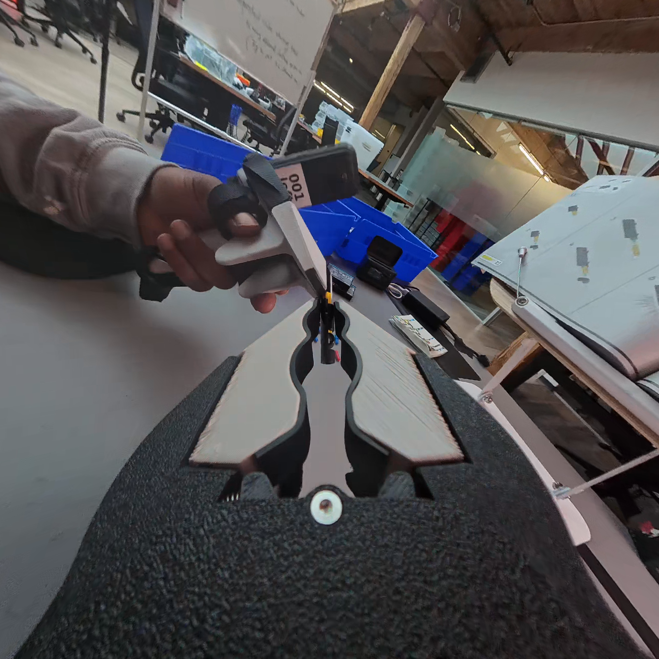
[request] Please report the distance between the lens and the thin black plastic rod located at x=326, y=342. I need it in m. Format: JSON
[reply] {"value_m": 0.15}
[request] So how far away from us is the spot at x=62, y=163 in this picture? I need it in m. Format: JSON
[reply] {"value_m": 0.21}
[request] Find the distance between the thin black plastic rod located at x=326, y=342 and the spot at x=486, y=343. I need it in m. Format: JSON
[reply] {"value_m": 3.62}
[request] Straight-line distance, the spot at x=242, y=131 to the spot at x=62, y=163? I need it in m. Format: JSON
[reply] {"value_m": 4.30}
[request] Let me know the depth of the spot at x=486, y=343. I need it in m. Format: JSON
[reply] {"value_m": 3.25}
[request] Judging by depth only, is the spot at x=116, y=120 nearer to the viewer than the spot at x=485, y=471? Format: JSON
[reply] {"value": false}
